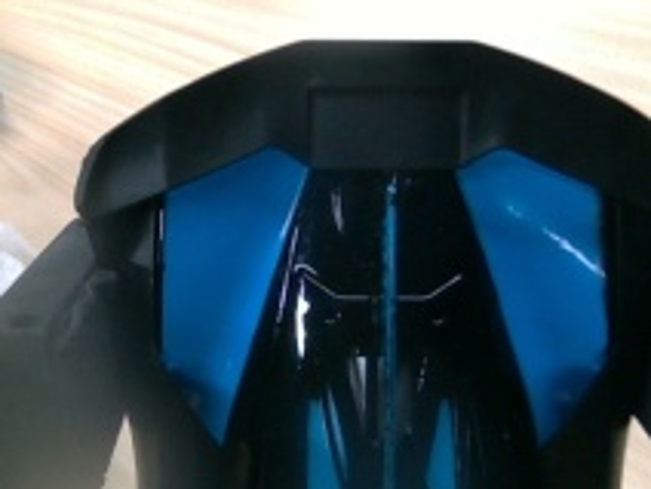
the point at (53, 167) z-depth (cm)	27.8
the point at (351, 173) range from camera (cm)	7.2
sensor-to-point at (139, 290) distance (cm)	7.6
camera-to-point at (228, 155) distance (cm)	7.1
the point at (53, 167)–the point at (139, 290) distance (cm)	22.6
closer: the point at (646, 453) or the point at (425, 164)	point at (425, 164)
